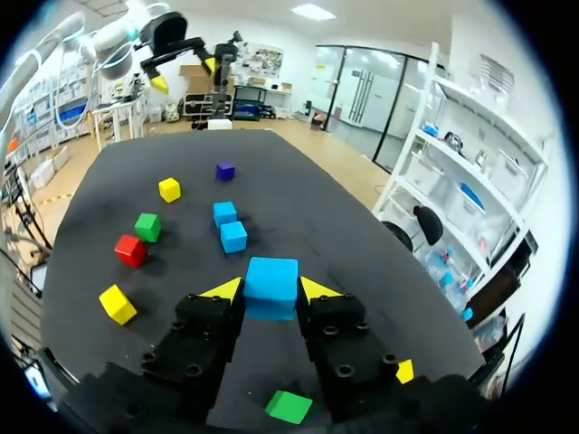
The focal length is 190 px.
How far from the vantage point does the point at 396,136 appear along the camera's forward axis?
271.2 cm

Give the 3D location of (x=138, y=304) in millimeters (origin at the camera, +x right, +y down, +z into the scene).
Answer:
(-165, 114, 164)

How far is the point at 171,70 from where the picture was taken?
260.2 cm

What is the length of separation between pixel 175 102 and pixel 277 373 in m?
4.294

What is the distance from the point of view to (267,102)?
411.6 centimetres

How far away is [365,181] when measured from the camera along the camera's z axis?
8.018 feet

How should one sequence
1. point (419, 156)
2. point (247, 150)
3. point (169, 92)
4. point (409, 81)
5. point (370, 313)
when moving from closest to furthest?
point (370, 313) < point (247, 150) < point (419, 156) < point (409, 81) < point (169, 92)

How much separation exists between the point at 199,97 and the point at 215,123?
1278mm

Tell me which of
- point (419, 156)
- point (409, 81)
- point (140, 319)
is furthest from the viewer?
point (409, 81)

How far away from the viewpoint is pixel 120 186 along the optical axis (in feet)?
1.022

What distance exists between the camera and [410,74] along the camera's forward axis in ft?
6.681

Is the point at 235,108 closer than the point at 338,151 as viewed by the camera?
No

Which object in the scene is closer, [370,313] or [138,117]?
[370,313]

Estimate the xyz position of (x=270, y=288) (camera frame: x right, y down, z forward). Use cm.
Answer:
(-0.3, 4.3, 9.8)

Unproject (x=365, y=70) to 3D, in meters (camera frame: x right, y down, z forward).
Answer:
(1.819, -2.867, 2.816)

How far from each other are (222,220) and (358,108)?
160.09 inches

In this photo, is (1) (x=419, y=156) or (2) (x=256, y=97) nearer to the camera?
(1) (x=419, y=156)

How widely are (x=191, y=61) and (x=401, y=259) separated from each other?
14.204ft

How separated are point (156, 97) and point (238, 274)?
13.748 feet

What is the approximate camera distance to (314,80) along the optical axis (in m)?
4.033

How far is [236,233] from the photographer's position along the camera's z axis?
25.2 centimetres

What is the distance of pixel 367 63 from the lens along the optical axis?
2.701 meters

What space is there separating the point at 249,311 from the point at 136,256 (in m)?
0.192
